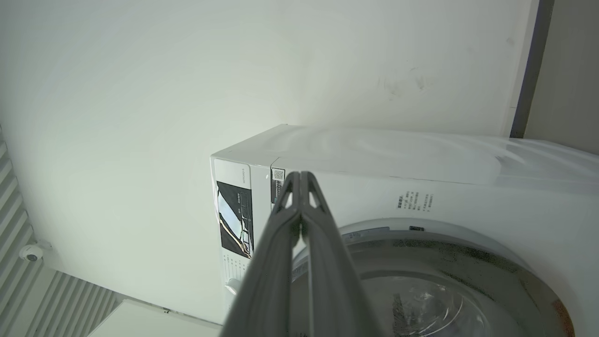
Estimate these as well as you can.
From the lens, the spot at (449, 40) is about 76.7 centimeters away.
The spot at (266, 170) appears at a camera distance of 40.9 centimeters.
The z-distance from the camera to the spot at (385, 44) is 81.8 centimeters.
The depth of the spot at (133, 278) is 155.7 centimeters.
